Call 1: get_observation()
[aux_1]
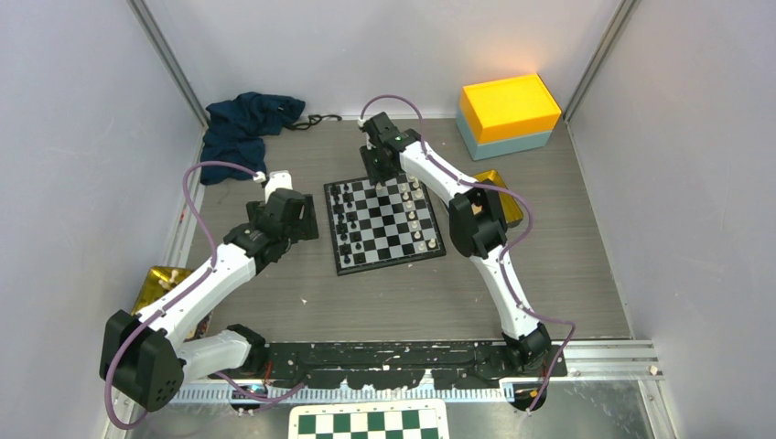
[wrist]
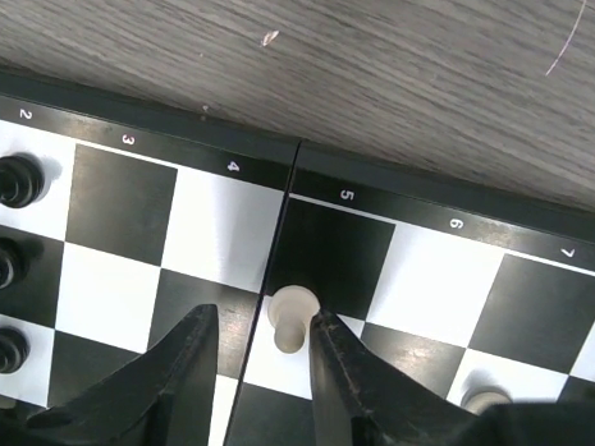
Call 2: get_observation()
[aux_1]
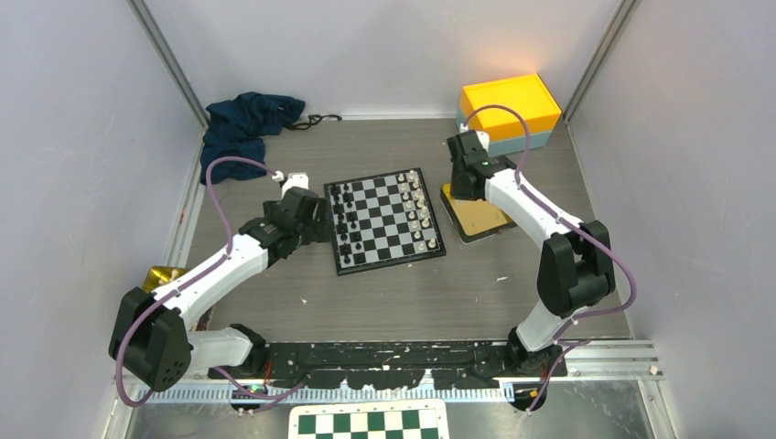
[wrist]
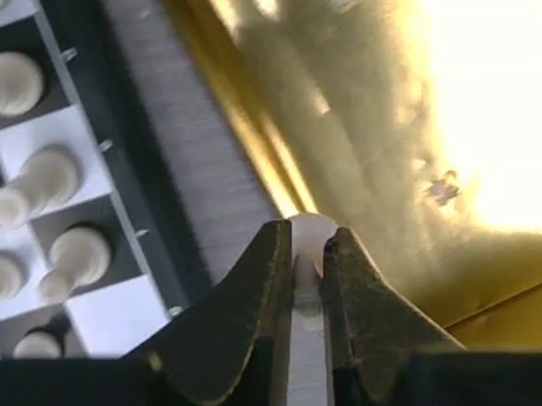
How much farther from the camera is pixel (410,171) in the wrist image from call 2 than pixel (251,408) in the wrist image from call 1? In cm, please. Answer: 7.1
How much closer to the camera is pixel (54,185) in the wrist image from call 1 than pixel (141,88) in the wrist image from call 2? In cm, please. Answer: 8.7
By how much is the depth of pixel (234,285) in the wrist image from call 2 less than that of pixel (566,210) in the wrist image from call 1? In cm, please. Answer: 5.4
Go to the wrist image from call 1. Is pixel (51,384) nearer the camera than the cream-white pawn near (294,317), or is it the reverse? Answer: cream-white pawn near (294,317)
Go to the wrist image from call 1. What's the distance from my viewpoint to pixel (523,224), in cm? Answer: 15.6
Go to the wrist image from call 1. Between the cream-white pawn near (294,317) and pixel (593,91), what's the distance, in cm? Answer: 10.6
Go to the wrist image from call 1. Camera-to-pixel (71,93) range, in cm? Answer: 15.9
